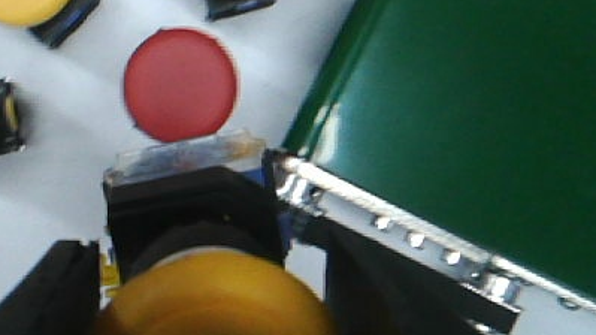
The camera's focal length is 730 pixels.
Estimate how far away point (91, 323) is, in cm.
11.2
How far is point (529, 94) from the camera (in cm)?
25.4
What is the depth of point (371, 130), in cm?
25.0
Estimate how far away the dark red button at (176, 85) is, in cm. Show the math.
Real span ≈ 3.7 cm
Edge pixels: (124, 85), (236, 85)
Apparent span = 236 - 124 = 112 px
Distance from the camera = focal length · real span / apparent span = 730 · 3.7 / 112 = 24.1 cm
